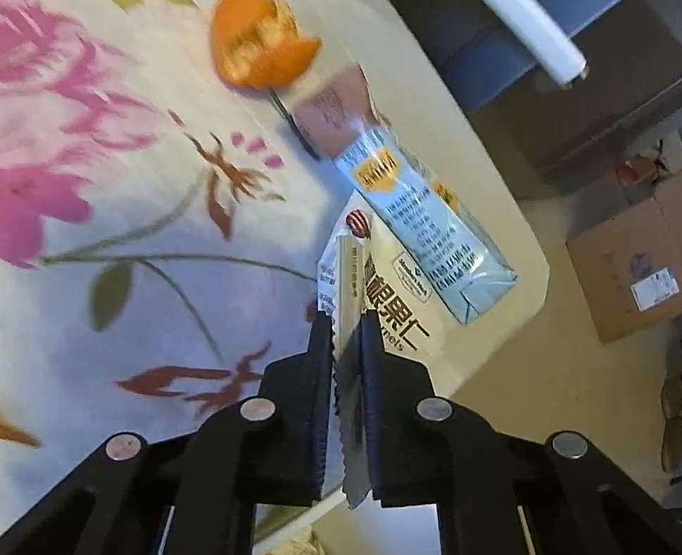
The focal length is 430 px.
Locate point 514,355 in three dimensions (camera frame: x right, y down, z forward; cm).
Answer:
(32.5, 15.4, 77.0)

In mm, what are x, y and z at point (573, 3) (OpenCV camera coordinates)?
(230, -259, 315)

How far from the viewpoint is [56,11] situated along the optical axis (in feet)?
0.447

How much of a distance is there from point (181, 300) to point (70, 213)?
4.8 cm

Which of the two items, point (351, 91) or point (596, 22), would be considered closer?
point (351, 91)

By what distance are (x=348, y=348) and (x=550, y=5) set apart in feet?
1.362

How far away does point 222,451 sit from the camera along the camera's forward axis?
0.069 meters

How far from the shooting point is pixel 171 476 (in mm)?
69

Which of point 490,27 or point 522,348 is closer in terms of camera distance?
point 490,27

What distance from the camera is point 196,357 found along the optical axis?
134 millimetres

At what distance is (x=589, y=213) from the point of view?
4.433 ft

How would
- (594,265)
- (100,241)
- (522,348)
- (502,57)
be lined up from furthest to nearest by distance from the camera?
(594,265), (522,348), (502,57), (100,241)

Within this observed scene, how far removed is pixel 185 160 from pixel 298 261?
60mm

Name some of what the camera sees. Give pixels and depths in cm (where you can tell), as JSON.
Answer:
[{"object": "snack wrapper", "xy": [382, 310]}, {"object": "table", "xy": [459, 147], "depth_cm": 29.1}]

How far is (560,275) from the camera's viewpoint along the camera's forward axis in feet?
3.319

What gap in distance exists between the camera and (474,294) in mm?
164

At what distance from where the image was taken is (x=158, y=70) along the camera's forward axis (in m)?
0.163

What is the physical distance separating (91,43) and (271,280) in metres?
0.130
